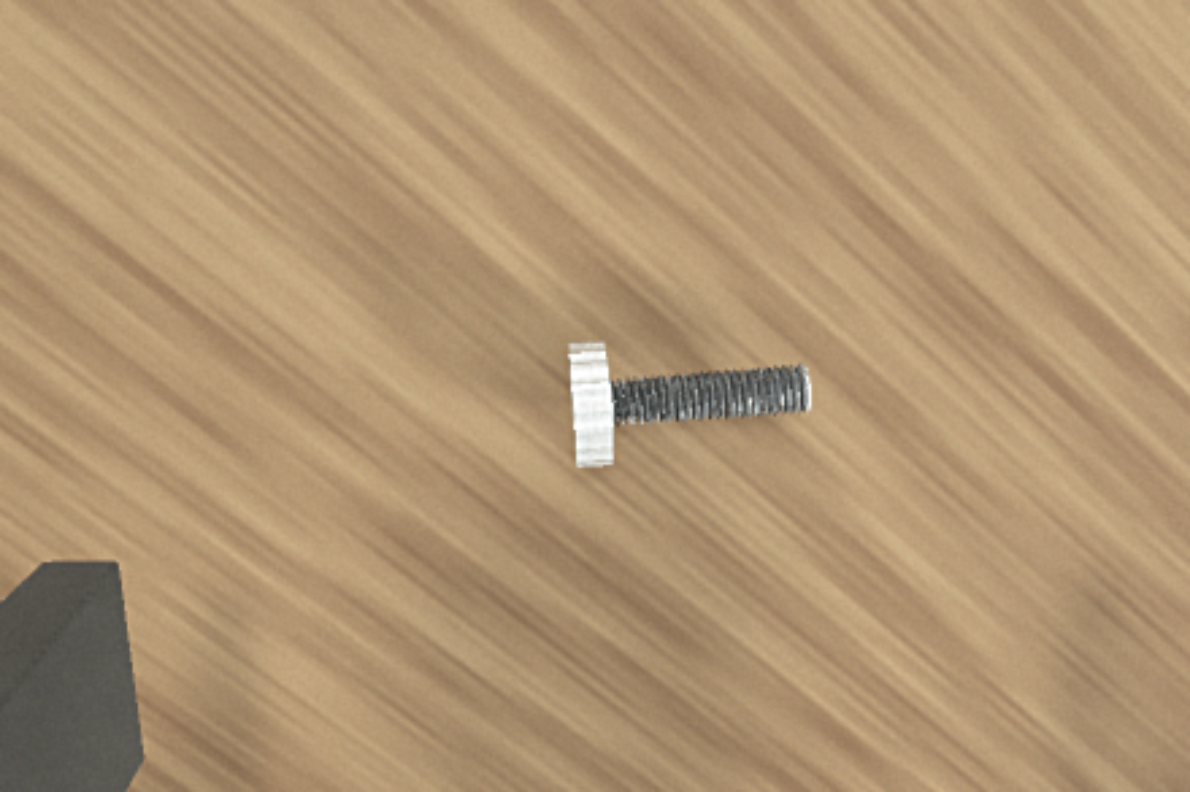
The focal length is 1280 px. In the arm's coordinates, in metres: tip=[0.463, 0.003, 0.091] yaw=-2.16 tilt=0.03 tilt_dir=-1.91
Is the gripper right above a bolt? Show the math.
Bolt: pixel (672, 398)
Going straight down, the gripper lands at: (648, 470)
Gap right in the picture ≈ 0.002 m
Gap up in the picture ≈ 0.012 m
Picture right, in the arm's axes = (cos(yaw), sin(yaw)) = (cos(-2.16), sin(-2.16)) = (-0.556, -0.831)
Picture up, in the arm's axes = (-sin(yaw), cos(yaw)) = (0.831, -0.556)
Move = gap right × picture right + gap up × picture up = 0.002 × (-0.556, -0.831) + 0.012 × (0.831, -0.556) = (0.009, -0.008) m
Goal = tip + move = (0.463, 0.003) + (0.009, -0.008) = (0.472, -0.005) m
Length of the move = √(0.009² + (-0.008)²) = 0.012 m
Lined up (within 0.02 m)? 0.012 < 0.02, so yes
